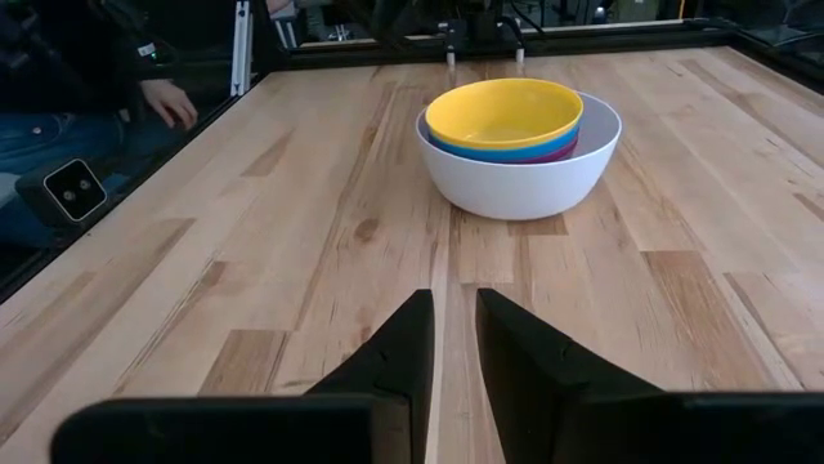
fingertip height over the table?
11.9 centimeters
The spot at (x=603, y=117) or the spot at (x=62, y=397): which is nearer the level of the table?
the spot at (x=62, y=397)
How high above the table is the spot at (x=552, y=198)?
2.4 centimeters
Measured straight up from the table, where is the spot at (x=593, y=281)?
0.0 centimeters
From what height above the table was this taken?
20.1 centimeters
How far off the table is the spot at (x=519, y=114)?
5.2 centimeters
